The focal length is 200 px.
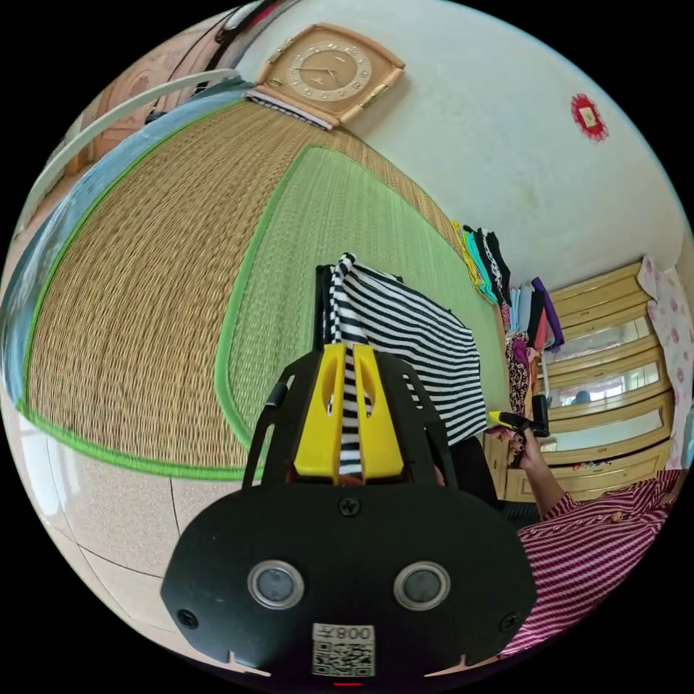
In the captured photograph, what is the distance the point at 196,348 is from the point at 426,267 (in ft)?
2.143

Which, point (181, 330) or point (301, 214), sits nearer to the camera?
point (181, 330)

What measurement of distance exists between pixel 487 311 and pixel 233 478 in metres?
1.318

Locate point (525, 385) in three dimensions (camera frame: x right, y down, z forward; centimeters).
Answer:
(116.2, 21.3, 104.4)

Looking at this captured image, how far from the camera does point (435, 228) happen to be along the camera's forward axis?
2.539 feet

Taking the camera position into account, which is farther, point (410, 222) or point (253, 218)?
point (410, 222)

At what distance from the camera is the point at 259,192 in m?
0.280

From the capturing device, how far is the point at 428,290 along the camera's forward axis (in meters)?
0.568

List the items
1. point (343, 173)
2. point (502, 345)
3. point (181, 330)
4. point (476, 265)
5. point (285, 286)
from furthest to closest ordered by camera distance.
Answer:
1. point (502, 345)
2. point (476, 265)
3. point (343, 173)
4. point (285, 286)
5. point (181, 330)

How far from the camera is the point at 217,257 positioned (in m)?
0.224

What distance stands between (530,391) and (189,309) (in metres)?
1.746

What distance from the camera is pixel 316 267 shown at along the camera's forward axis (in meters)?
0.315

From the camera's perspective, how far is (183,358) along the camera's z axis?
0.180m

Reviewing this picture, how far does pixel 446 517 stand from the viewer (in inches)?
1.66

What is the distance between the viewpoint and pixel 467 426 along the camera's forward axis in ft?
1.658

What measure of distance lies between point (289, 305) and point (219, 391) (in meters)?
0.151

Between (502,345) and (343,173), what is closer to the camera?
(343,173)

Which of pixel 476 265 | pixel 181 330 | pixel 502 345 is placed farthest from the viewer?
pixel 502 345

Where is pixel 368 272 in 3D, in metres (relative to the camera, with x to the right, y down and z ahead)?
(0.035, -0.158, 0.378)

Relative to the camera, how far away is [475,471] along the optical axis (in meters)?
0.454

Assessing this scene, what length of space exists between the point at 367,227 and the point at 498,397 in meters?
0.977

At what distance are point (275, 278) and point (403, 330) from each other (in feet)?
0.869

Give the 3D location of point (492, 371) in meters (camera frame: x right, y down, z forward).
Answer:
(0.703, 0.087, 0.859)
